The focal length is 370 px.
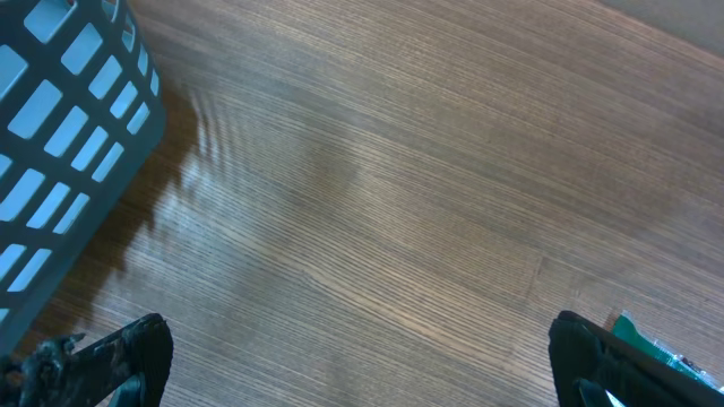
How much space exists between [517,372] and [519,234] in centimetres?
10.5

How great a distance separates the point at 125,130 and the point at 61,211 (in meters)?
0.060

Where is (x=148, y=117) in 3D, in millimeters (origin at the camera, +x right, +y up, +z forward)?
(-147, 60, 250)

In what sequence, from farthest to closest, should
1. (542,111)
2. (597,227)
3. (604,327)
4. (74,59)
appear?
(542,111)
(597,227)
(604,327)
(74,59)

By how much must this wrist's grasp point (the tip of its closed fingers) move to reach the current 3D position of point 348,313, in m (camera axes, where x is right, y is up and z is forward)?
(-0.009, -0.046, 0.172)

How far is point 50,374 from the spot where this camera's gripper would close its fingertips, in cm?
6.2

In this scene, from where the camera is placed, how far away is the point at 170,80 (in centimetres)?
30.6

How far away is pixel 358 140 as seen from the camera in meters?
0.308

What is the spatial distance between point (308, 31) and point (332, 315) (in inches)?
9.84

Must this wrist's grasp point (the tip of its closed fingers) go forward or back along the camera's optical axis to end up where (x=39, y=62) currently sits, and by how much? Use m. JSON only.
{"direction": "forward", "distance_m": 0.058}

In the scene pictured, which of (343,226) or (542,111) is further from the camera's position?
(542,111)

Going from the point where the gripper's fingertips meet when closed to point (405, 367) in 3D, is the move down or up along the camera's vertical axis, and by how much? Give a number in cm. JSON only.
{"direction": "down", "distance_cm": 8.3}

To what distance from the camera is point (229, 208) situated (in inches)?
11.03

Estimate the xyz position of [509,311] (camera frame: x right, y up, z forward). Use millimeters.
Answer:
(112, -82, 280)

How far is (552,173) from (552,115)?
0.189ft

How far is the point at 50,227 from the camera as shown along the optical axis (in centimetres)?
20.4

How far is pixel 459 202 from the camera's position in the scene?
0.301 m

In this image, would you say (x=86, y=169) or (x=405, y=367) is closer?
(x=86, y=169)

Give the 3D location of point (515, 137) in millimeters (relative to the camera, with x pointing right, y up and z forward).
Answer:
(134, 59, 324)

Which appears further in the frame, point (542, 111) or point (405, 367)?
point (542, 111)

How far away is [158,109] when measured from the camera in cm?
26.0

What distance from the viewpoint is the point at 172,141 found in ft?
0.953

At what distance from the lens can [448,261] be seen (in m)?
0.286

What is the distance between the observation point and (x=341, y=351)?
10.20 inches

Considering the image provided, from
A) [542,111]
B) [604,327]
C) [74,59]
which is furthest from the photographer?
[542,111]

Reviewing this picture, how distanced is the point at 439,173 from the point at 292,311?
0.160 m

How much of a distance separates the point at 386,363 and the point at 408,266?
0.235ft
